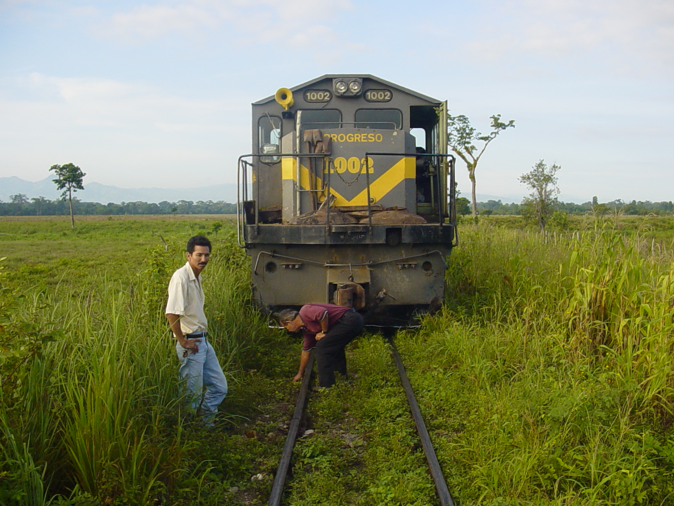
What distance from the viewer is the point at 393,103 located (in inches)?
319

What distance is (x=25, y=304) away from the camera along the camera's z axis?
5.04m

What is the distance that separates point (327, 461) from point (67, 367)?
1975 mm

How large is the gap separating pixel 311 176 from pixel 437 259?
2.06 metres

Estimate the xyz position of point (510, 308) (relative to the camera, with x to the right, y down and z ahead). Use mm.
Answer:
(2323, 742, 7176)

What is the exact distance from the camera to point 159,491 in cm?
336

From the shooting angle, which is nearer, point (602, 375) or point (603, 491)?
point (603, 491)

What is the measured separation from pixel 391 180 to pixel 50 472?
5.49 metres

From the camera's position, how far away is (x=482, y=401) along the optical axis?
4.64 m

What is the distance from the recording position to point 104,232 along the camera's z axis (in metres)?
37.0

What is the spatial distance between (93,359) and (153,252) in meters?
2.67

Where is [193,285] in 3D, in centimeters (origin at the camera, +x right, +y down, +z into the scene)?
(-121, 27, 450)

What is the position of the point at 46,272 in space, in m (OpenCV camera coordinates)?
(-7.88, 0.53, 14.50)

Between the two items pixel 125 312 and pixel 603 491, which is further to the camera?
pixel 125 312

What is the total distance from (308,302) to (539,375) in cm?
308

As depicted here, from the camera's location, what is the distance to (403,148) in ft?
24.7

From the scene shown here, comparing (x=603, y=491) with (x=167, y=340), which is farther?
(x=167, y=340)

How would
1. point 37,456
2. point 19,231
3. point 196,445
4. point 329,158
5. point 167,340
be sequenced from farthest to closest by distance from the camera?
point 19,231 > point 329,158 > point 167,340 > point 196,445 > point 37,456

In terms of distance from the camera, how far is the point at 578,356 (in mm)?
5262

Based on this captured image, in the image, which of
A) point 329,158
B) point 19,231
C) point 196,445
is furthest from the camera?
point 19,231

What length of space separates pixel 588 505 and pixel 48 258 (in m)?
19.7

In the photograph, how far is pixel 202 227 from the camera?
106ft

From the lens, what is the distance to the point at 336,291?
21.7 ft
